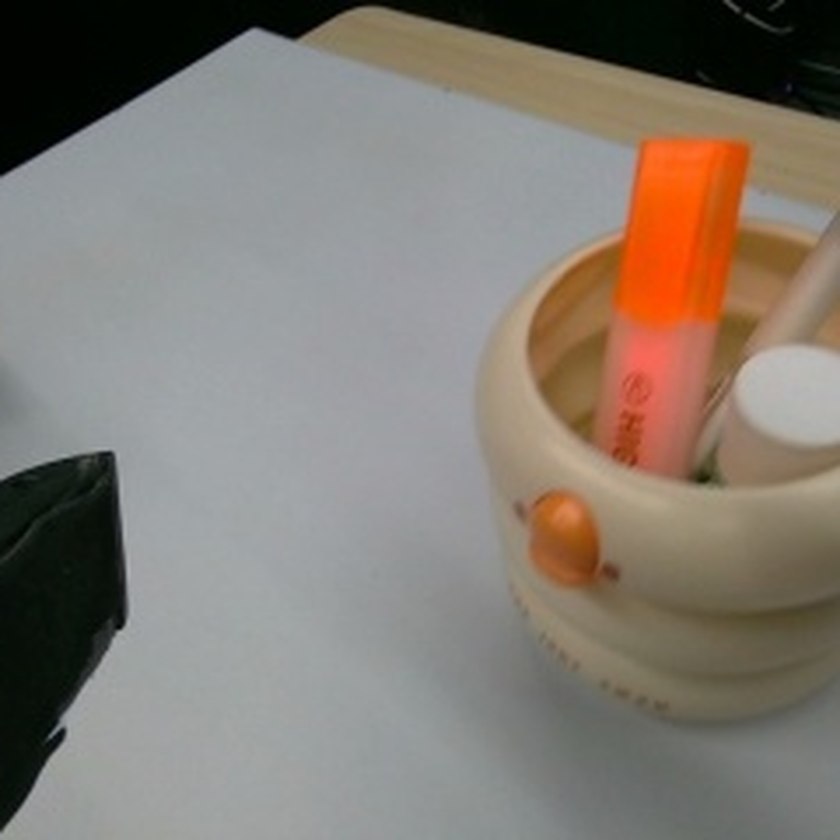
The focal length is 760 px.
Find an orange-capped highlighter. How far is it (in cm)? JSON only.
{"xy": [691, 169], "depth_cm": 16.1}
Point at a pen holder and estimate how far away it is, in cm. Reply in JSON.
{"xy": [680, 579], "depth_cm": 14.4}
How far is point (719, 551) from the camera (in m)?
0.140
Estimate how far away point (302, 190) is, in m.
0.411
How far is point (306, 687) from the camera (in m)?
0.234
